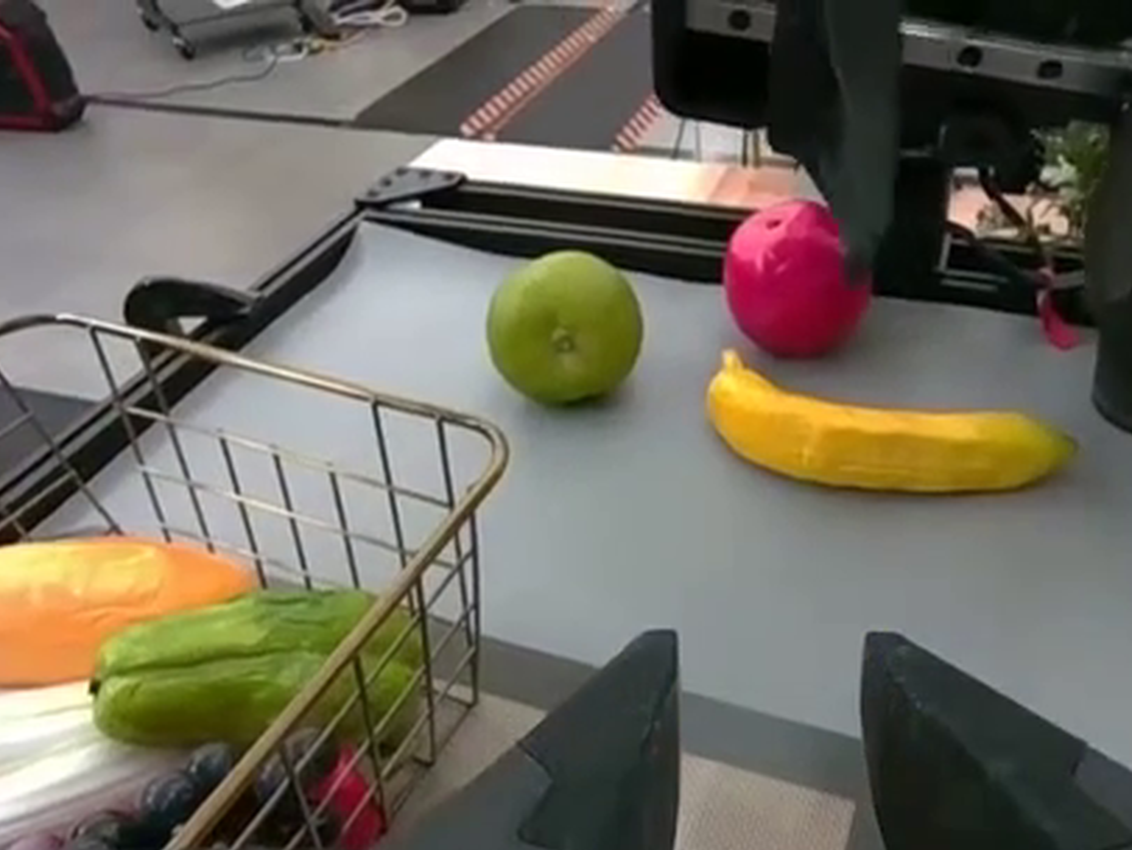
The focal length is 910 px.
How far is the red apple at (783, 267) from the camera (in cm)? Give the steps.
Actual size ≈ 8.5 cm
Edge pixels: (753, 213), (829, 350)
Size in pixels = sqrt((829 - 753)^2 + (350 - 213)^2) = 157 px
Depth = focal length * actual size / size in pixels = 910 * 8.5 / 157 = 49.3 cm
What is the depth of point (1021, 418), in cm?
41.6
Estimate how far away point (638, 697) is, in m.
0.085
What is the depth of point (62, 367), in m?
1.991
